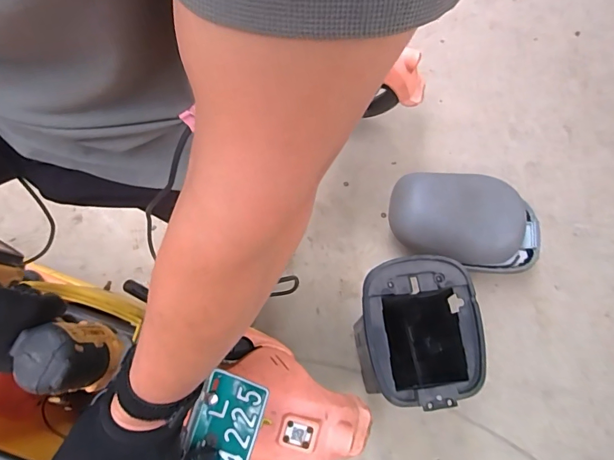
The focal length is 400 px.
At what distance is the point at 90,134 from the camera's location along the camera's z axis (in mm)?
289

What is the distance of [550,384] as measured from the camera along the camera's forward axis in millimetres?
1146

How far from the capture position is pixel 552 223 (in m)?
1.35

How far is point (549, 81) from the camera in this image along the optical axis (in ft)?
5.48

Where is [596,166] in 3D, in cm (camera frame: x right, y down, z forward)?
(98.1, -21.5, 143.5)

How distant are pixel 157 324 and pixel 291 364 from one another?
63.6 centimetres

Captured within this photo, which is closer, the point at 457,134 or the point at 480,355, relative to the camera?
the point at 480,355

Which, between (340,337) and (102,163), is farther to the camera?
(340,337)

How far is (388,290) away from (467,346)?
20.4 centimetres

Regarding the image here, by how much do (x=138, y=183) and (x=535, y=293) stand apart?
1.24 metres

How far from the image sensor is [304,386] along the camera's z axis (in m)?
0.76

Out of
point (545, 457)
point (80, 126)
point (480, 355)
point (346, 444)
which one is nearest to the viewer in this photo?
point (80, 126)

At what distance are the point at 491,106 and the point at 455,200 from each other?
71.1 centimetres

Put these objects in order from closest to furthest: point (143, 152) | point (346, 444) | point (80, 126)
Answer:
point (80, 126)
point (143, 152)
point (346, 444)

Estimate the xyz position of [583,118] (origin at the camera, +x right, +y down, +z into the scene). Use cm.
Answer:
(95.9, -38.7, 146.7)

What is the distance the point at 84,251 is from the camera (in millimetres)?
1220

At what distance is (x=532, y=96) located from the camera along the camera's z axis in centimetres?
162.7

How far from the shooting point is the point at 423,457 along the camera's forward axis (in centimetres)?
105.8

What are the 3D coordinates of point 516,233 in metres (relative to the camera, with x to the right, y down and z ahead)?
(0.574, 0.010, 1.149)

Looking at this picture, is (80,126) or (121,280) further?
(121,280)

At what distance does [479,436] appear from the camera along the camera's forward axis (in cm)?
107.8

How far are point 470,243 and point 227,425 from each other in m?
0.81

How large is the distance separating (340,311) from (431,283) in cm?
36.6
